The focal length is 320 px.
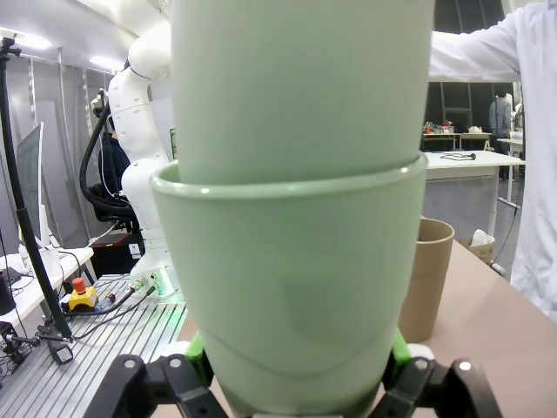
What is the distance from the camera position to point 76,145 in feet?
12.299

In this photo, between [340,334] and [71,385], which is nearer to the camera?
[340,334]

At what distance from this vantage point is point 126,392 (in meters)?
0.075

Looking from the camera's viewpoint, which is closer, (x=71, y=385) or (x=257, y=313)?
(x=257, y=313)

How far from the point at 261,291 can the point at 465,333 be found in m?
0.448

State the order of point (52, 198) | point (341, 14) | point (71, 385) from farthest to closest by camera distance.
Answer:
point (52, 198) → point (71, 385) → point (341, 14)

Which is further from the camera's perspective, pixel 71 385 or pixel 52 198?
pixel 52 198

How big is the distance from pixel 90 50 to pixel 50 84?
810mm

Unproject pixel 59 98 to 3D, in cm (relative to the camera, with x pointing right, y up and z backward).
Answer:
(-288.8, 154.7, -323.8)

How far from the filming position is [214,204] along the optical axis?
0.060 metres

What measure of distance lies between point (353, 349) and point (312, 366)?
1.2 centimetres

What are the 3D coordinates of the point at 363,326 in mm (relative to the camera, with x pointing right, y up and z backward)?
(21, -28, -74)

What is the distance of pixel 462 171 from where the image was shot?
5.775 ft

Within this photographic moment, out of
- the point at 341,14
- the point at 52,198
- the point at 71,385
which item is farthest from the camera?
the point at 52,198

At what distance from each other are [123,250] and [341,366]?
242.4cm

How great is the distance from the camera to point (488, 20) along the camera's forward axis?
438.3 cm

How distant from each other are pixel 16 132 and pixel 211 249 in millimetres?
3748

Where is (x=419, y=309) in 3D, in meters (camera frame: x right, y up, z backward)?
(0.180, -0.120, -0.367)

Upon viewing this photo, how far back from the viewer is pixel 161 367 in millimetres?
93

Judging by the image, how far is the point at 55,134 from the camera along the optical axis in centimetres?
320.8

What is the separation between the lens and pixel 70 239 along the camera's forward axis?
348.8cm

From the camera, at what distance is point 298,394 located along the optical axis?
80 millimetres

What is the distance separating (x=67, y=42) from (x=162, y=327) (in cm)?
394.0
